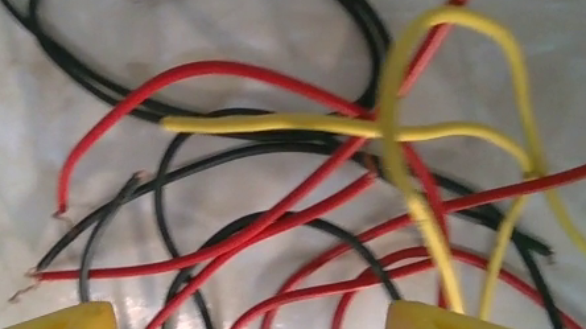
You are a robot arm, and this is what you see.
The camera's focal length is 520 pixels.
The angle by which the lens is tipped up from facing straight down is 9°.
